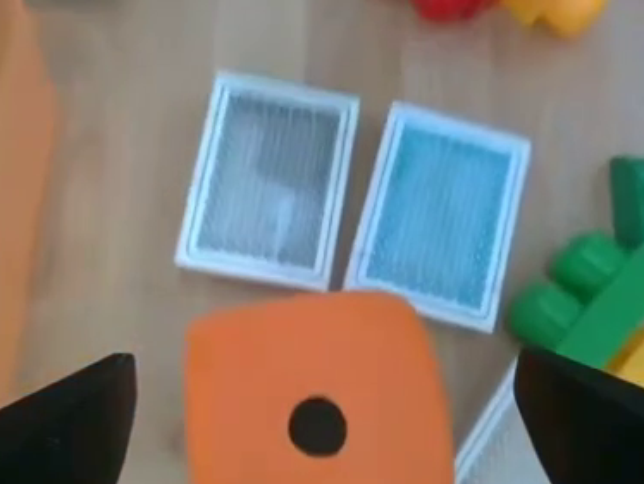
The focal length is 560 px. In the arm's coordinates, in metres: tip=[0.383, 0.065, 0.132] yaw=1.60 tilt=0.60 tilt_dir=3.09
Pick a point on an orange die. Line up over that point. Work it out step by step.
Orange die: at (319, 417)
Spot straight below the gripper: (297, 383)
Gap right in the picture ≈ 0.007 m
Gap up in the picture ≈ -0.009 m
Picture right, in the arm's axes = (cos(yaw), sin(yaw)) = (cos(1.60), sin(1.60)) = (-0.029, 1.000)
Picture up, in the arm's axes = (-sin(yaw), cos(yaw)) = (-1.000, -0.029)
Move = gap right × picture right + gap up × picture up = 0.007 × (-0.029, 1.000) + (-0.009) × (-1.000, -0.029) = (0.009, 0.007) m
Goal = tip + move = (0.383, 0.065) + (0.009, 0.007) = (0.392, 0.072) m
Length of the move = √(0.009² + 0.007²) = 0.011 m
Lined up to begin with (within 0.02 m)? 0.011 < 0.02, so yes
